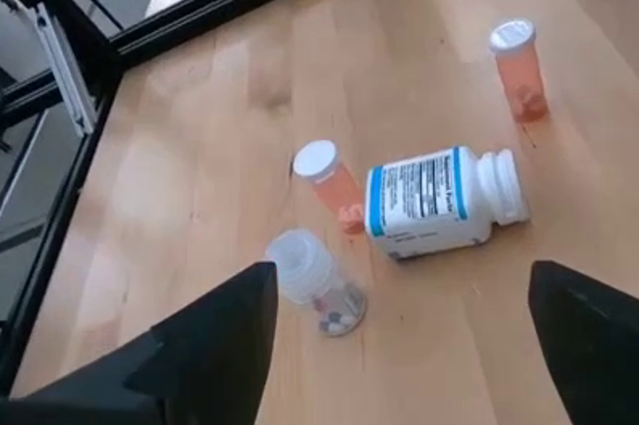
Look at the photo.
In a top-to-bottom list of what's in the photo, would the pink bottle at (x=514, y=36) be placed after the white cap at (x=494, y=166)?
no
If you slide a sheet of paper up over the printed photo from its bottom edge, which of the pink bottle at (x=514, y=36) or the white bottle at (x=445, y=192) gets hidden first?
the white bottle
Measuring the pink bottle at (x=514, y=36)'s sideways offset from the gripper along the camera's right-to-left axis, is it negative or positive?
negative
